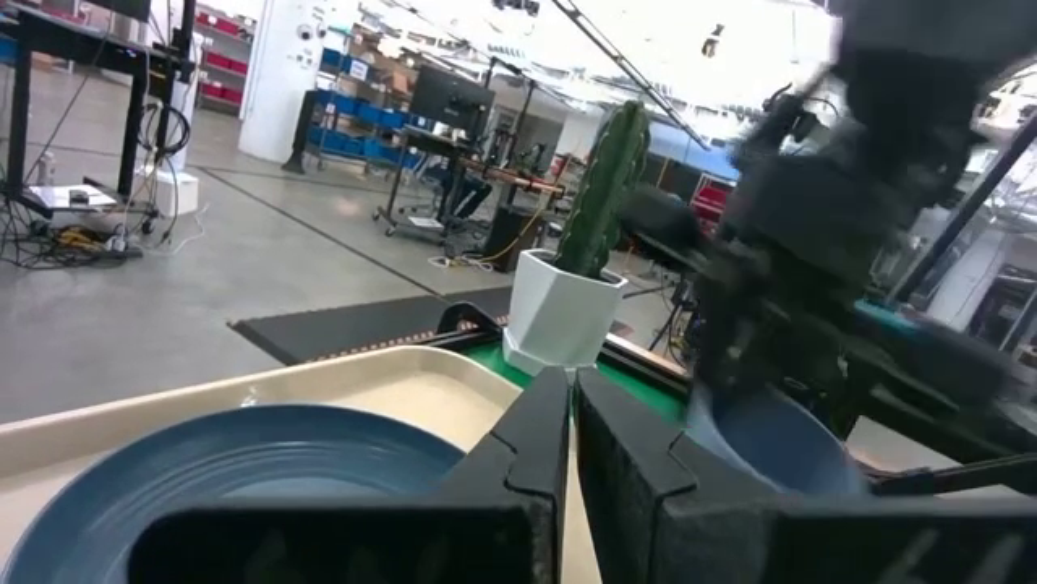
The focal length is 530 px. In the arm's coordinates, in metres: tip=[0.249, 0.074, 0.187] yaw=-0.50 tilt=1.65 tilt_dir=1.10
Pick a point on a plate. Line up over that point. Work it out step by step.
Plate: pixel (264, 451)
Spot straight below the gripper: below the picture
Gap right in the picture: about -0.126 m
Gap up in the picture: about 0.202 m
Picture right, in the arm's axes = (cos(yaw), sin(yaw)) = (cos(-0.50), sin(-0.50)) = (0.878, -0.479)
Picture up, in the arm's axes = (-sin(yaw), cos(yaw)) = (0.479, 0.878)
Move = gap right * picture right + gap up * picture up = -0.126 * (0.878, -0.479) + 0.202 * (0.479, 0.878) = (-0.014, 0.238) m
Target = tip + move = (0.249, 0.074) + (-0.014, 0.238) = (0.235, 0.312) m
Distance to move = sqrt((-0.014)^2 + 0.238^2) = 0.238 m
Lined up to begin with (within 0.02 m)? 0.238 >= 0.02, so no
